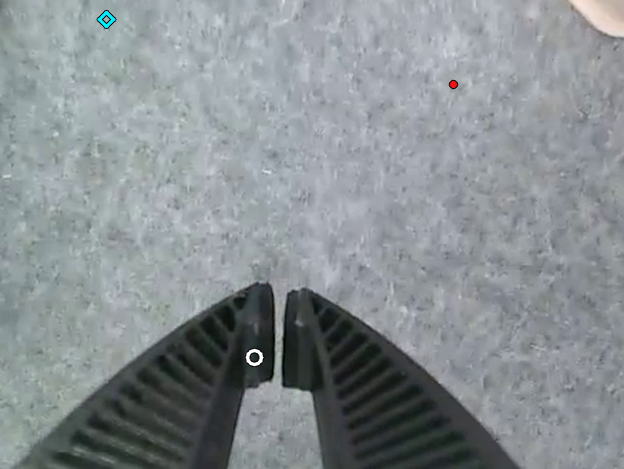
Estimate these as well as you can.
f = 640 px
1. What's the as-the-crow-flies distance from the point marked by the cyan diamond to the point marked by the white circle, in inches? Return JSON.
{"value_in": 6.7}
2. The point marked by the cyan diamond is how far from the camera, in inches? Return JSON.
{"value_in": 9.4}
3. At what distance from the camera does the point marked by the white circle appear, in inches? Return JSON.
{"value_in": 4.8}
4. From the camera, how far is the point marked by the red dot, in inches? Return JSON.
{"value_in": 9.7}
